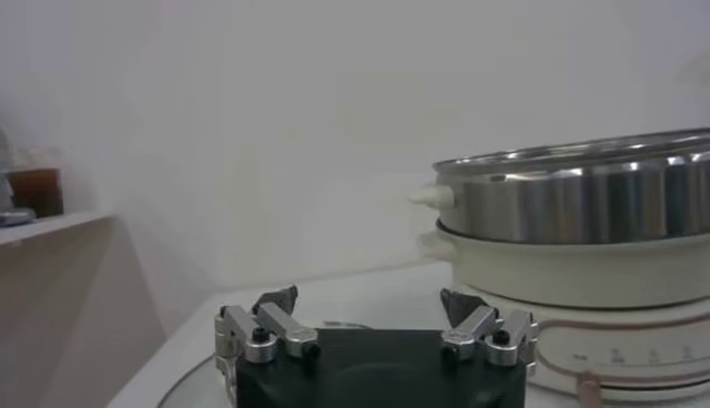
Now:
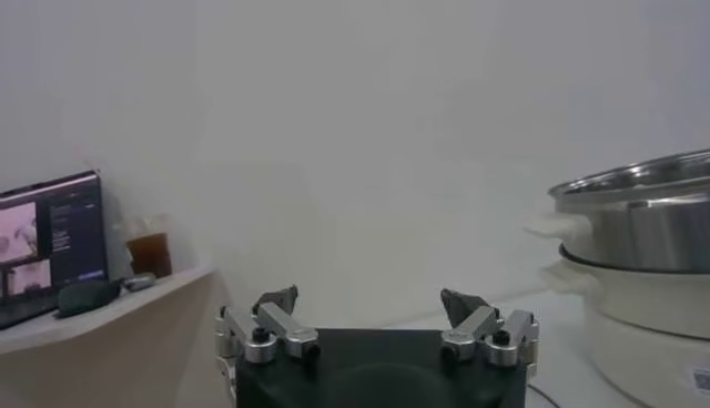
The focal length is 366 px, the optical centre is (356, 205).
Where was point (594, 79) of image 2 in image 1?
[513, 66]
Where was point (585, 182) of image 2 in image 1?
[477, 159]
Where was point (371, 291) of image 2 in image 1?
[279, 249]
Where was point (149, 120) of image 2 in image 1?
[44, 40]
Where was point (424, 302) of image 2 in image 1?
[331, 264]
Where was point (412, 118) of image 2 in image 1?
[337, 79]
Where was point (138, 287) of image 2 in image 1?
[12, 223]
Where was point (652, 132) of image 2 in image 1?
[557, 125]
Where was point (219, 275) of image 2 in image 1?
[121, 221]
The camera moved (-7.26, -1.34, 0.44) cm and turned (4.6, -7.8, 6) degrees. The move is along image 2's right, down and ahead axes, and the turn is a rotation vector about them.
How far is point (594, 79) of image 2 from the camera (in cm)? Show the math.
In image 1: (513, 66)
Lens distortion: small
With the camera's turn undone = (513, 66) rotated by (-4.6, 7.8, -6) degrees = (555, 72)
Parallax in x = 555 − 594 = -39 px
Pixels from centre = 555 − 356 = 199 px
Depth = (focal length × move right − pixels from centre × move ahead) / parallax = (366 × (-7.26) − 199 × 0.44) / (-39) = (-2657.16 − 87.56) / (-39) = -2744.72 / (-39) = 70.4 cm
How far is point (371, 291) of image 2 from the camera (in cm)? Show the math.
In image 1: (279, 249)
Lens distortion: small
With the camera's turn undone = (279, 249) rotated by (-4.6, 7.8, -6) degrees = (336, 283)
Parallax in x = 336 − 371 = -35 px
Pixels from centre = 336 − 356 = -20 px
Depth = (focal length × move right − pixels from centre × move ahead) / parallax = (366 × (-7.26) − (-20) × 0.44) / (-35) = (-2657.16 − (-8.8)) / (-35) = -2648.36 / (-35) = 75.7 cm
